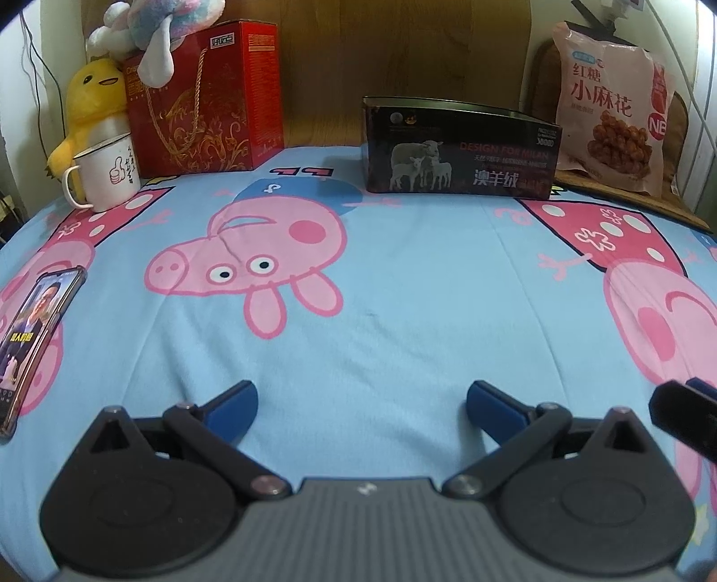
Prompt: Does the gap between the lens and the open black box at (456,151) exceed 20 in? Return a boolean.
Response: False

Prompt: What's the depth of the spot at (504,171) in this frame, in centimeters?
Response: About 29.2 cm

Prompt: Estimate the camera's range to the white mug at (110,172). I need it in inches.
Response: About 11.5 in

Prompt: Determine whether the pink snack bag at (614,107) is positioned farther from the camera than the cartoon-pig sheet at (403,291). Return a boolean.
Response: True

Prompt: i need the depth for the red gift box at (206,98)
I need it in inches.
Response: About 12.2 in

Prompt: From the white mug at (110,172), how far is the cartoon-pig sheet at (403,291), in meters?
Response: About 0.384 m

